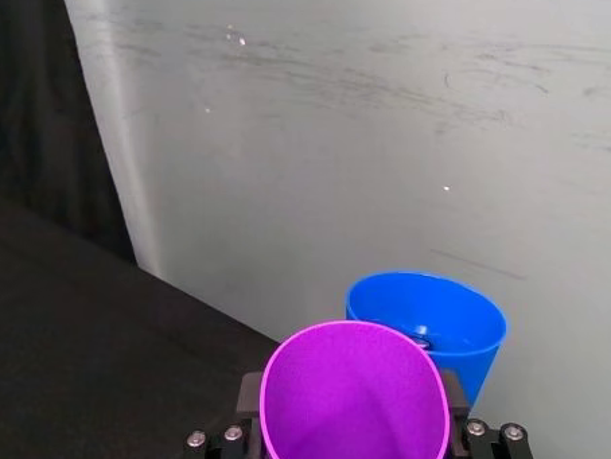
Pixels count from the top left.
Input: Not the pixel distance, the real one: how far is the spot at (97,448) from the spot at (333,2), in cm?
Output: 52.3cm
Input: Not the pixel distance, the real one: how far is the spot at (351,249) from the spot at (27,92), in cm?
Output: 57.6cm
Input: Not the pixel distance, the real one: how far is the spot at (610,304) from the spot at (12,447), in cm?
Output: 57.4cm
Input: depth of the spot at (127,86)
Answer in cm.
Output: 93.5cm
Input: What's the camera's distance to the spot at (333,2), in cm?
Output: 62.2cm
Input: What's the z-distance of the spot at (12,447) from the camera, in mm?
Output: 369mm
